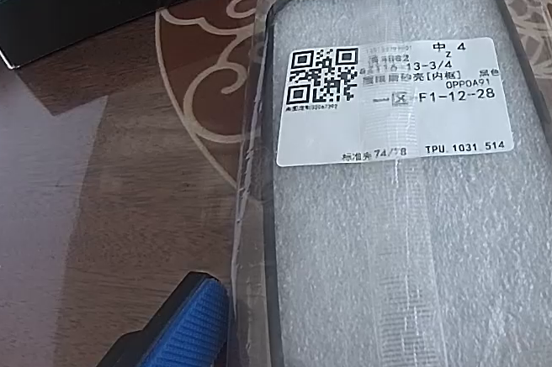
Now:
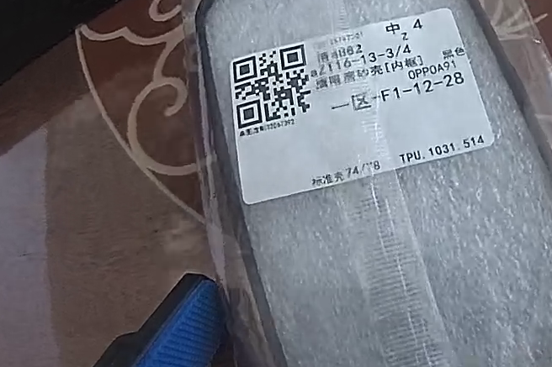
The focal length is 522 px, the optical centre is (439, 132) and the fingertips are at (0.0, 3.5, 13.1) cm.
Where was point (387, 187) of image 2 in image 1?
[409, 171]
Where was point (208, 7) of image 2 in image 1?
[280, 8]
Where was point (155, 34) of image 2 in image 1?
[228, 27]
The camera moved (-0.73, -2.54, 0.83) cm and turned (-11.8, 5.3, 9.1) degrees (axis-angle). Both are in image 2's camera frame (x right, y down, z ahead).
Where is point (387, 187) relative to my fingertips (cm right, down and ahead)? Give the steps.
In image 1: (409, 171)
Lens distortion: small
Corrected for the turn = (409, 171) rotated by (11.8, -5.3, -9.1) degrees = (358, 72)
Parallax in y = 72 − 187 = -115 px
Pixels from centre = 72 − 132 = -60 px
Depth = (focal length × move down − pixels from centre × move ahead) ÷ parallax = (522 × (-2.54) − (-60) × 0.83) ÷ (-115) = (-1325.88 − (-49.8)) ÷ (-115) = -1276.08 ÷ (-115) = 11.1 cm
Right of the camera = (x − centre x) × depth ÷ focal length = (387 − 439) × 11.1 ÷ 522 = -1.1 cm
Down from the camera = (y − centre y) × depth ÷ focal length = (187 − 132) × 11.1 ÷ 522 = 1.2 cm
From the fingertips = (right, down, depth) − fingertips = (-1.1, 1.2, 11.1) − (0.0, 3.5, 13.1) = (-1.1, -2.3, -2.0) cm
Would the fingertips close on that exact spot? no
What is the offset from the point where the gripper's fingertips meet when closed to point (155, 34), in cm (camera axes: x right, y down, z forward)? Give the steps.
In image 1: (228, 27)
Lens distortion: large, but it has little effect on this depth
Corrected for the turn = (228, 27) rotated by (11.8, -5.3, -9.1) degrees = (130, -55)
Parallax in y = -55 − 34 = -89 px
Pixels from centre = -55 − 132 = -187 px
Depth = (focal length × move down − pixels from centre × move ahead) ÷ parallax = (522 × (-2.54) − (-187) × 0.83) ÷ (-89) = (-1325.88 − (-155.21)) ÷ (-89) = -1170.67 ÷ (-89) = 13.2 cm
Right of the camera ≈ -8.1 cm
Down from the camera ≈ -2.9 cm
From the fingertips = (right, down, depth) − fingertips = (-8.1, -2.9, 13.2) − (0.0, 3.5, 13.1) = (-8.1, -6.4, 0.1) cm
Would the fingertips close on that exact spot? no
